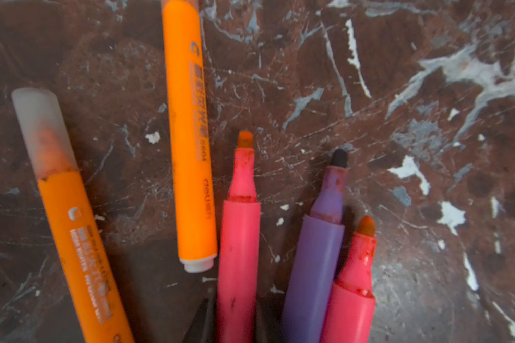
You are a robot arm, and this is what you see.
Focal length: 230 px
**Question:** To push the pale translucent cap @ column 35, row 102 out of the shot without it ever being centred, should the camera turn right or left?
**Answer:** right

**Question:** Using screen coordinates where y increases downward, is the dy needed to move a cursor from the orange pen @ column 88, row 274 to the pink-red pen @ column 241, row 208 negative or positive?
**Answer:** negative

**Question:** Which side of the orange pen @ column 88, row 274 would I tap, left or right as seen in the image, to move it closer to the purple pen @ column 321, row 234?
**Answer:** left

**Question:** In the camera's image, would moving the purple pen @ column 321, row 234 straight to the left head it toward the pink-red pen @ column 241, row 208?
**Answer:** yes

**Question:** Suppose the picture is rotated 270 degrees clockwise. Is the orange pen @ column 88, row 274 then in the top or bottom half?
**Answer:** bottom

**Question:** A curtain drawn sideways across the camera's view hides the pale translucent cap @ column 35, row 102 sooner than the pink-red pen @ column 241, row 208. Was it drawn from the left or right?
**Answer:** left

